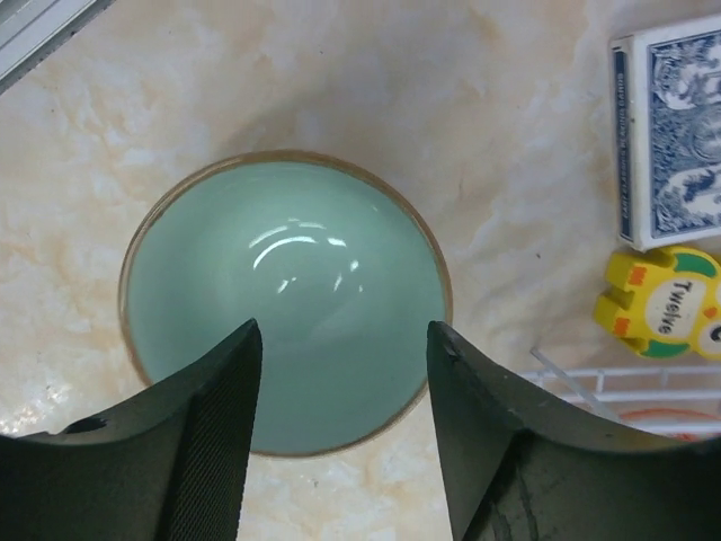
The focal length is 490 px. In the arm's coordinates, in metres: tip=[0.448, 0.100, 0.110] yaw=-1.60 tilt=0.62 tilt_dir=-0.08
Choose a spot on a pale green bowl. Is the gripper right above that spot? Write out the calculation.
Pale green bowl: pixel (335, 307)
Where the gripper would land: (339, 283)
Error right in the image ~ -0.002 m
Error up in the image ~ -0.009 m
Image right, in the arm's axes = (cos(yaw), sin(yaw)) = (cos(-1.60), sin(-1.60)) = (-0.029, -1.000)
Image up, in the arm's axes = (-sin(yaw), cos(yaw)) = (1.000, -0.029)
Move = error right * image right + error up * image up = -0.002 * (-0.029, -1.000) + (-0.009) * (1.000, -0.029) = (-0.009, 0.002) m
Target = tip + move = (0.448, 0.100) + (-0.009, 0.002) = (0.439, 0.102) m
Length of the move = sqrt((-0.009)**2 + 0.002**2) = 0.009 m
Lined up (within 0.02 m)? 0.009 < 0.02, so yes
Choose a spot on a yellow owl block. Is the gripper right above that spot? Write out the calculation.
Yellow owl block: pixel (679, 304)
Where the gripper would land: (339, 283)
Error right in the image ~ 0.157 m
Error up in the image ~ -0.013 m
Image right, in the arm's axes = (cos(yaw), sin(yaw)) = (cos(-1.60), sin(-1.60)) = (-0.029, -1.000)
Image up, in the arm's axes = (-sin(yaw), cos(yaw)) = (1.000, -0.029)
Move = error right * image right + error up * image up = 0.157 * (-0.029, -1.000) + (-0.013) * (1.000, -0.029) = (-0.018, -0.157) m
Target = tip + move = (0.448, 0.100) + (-0.018, -0.157) = (0.430, -0.057) m
Length of the move = sqrt((-0.018)**2 + (-0.157)**2) = 0.158 m
Lined up (within 0.02 m)? 0.158 >= 0.02, so no
